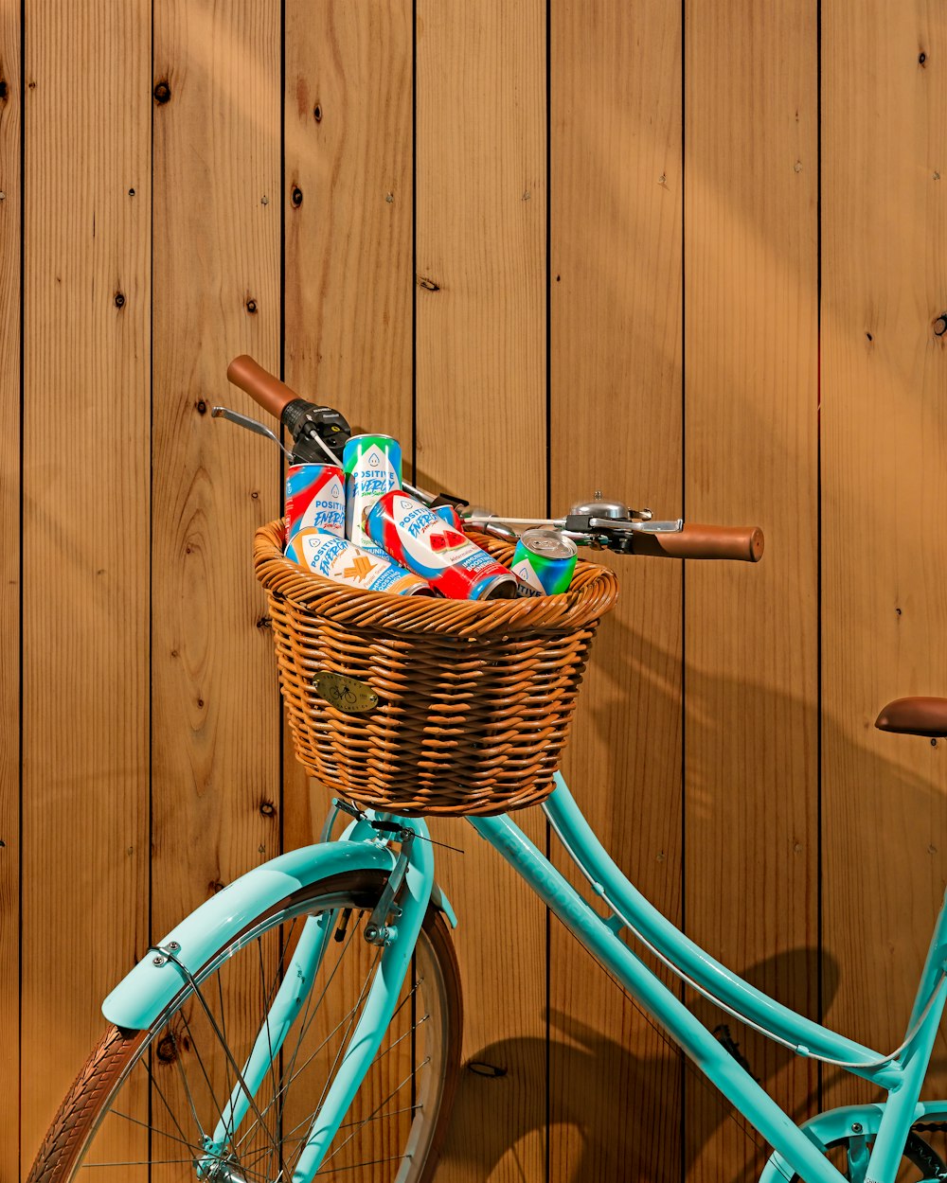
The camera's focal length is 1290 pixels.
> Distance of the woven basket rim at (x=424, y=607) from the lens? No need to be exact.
Around 103 centimeters
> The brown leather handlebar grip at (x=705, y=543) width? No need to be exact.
Around 3 centimeters
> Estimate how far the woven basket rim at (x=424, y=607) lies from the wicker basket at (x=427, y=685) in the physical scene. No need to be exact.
Around 7 centimeters
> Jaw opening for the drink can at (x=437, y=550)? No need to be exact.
Around 5 centimeters
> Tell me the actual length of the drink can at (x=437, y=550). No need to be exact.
Around 14 centimeters
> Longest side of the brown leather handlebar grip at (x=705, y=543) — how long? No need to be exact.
Around 11 centimeters
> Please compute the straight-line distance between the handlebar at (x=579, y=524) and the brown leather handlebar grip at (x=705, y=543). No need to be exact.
Around 12 centimeters
